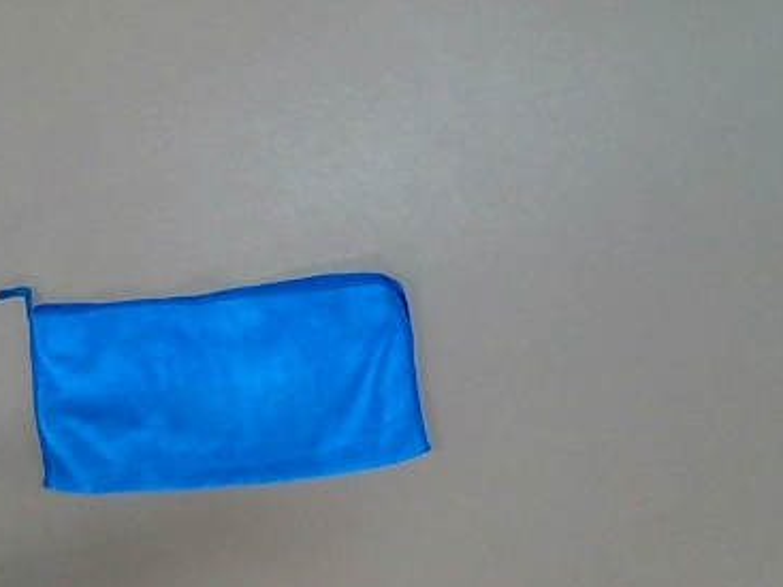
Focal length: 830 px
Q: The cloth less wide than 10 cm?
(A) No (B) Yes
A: (A) No
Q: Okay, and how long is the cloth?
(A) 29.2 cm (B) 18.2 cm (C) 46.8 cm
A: (A) 29.2 cm
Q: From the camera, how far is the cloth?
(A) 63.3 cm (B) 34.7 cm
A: (A) 63.3 cm
